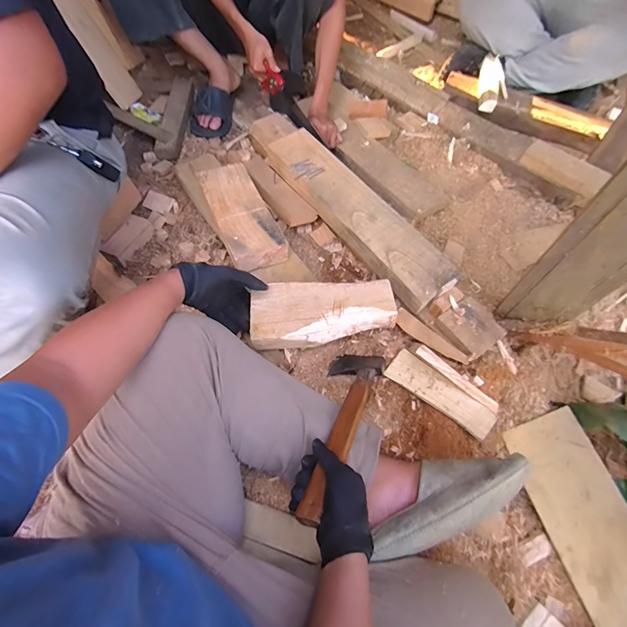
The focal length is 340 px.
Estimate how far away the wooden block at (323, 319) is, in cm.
67.6
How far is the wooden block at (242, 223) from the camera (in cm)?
78.5
